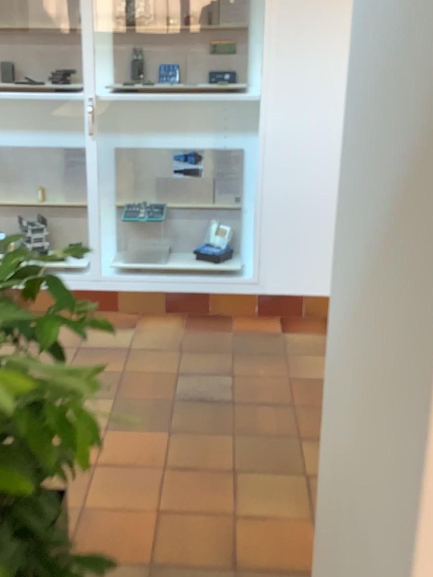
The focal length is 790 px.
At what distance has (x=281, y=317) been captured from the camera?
4167 millimetres

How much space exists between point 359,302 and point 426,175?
0.30m

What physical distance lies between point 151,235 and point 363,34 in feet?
11.5

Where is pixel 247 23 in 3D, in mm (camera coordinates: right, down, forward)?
(158, -1341, 3943)

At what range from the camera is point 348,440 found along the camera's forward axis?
1025 millimetres

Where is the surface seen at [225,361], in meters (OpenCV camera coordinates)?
(0.04, 0.34, 3.65)

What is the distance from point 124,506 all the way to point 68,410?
1.54 m

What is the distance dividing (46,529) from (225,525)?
51.1 inches

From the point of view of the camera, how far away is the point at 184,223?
14.4 ft

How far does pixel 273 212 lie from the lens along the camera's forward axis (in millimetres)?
3999

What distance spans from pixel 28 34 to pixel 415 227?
3801mm

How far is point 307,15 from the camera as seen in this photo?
12.1 ft

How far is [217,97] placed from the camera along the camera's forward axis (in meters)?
3.98

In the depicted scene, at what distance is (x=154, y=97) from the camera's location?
3.96 meters

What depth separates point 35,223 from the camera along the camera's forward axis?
4424 mm

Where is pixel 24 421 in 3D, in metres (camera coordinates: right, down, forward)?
(-0.26, 0.18, 1.06)

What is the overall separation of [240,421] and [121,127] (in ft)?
6.21

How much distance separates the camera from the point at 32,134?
14.0 ft
